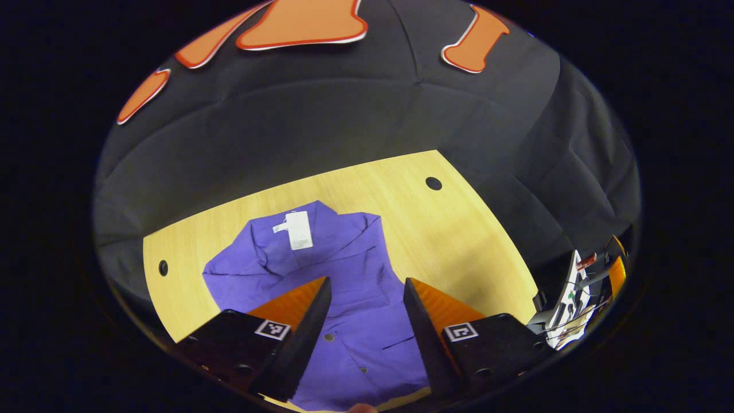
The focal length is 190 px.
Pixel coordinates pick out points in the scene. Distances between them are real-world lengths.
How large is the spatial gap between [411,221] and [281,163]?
355mm

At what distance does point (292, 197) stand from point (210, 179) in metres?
0.228

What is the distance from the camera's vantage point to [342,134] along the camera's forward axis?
0.371m

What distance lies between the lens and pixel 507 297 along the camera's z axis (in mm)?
362

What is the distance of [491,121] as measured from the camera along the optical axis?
491mm

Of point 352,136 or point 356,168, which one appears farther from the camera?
point 356,168

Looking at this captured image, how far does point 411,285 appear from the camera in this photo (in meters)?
0.121

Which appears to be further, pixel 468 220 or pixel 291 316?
pixel 468 220

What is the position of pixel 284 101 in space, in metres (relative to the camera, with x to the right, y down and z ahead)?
(-0.128, -0.199, 0.222)

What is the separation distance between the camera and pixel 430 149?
23.93 inches

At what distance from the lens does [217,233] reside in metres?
0.399

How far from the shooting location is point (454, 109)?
0.401 m

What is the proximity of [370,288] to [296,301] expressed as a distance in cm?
26.0

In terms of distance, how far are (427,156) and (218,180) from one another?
0.645 metres

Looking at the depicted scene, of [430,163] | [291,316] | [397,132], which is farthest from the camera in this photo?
[430,163]

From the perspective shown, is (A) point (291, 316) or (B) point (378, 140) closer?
(A) point (291, 316)

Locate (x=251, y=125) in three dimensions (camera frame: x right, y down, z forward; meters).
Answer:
(-0.200, -0.171, 0.243)

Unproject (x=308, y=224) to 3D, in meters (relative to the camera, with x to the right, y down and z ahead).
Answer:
(-0.129, 0.034, 0.400)

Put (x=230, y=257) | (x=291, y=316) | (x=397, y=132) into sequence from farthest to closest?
(x=397, y=132), (x=230, y=257), (x=291, y=316)

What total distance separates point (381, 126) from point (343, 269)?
37.1 centimetres

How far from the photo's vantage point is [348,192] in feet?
1.562

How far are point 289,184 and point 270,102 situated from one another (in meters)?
0.293

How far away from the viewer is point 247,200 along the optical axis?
1.470 ft
